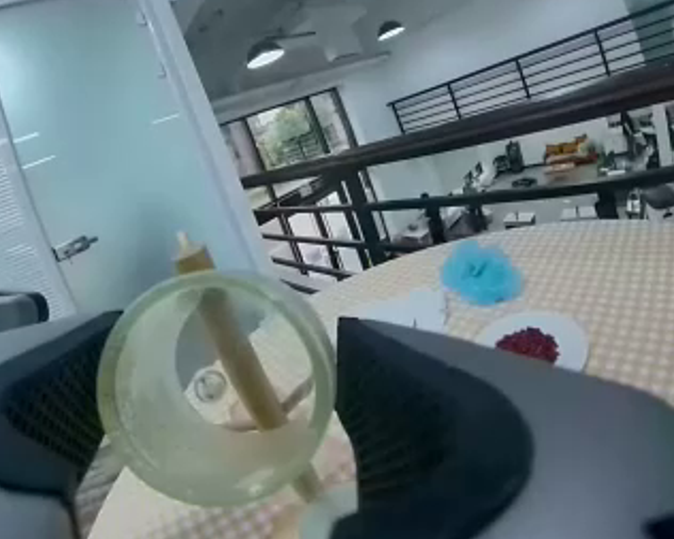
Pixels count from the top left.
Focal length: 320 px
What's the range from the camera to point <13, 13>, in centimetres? Approximately 69 centimetres.
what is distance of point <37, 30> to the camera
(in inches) I'd estimate 32 inches.
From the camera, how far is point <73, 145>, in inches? Somewhere near 43 inches.
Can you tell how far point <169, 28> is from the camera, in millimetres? It's 1253 millimetres away.
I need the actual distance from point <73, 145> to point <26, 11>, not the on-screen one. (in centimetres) It's about 81 centimetres.
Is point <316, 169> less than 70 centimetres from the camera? No
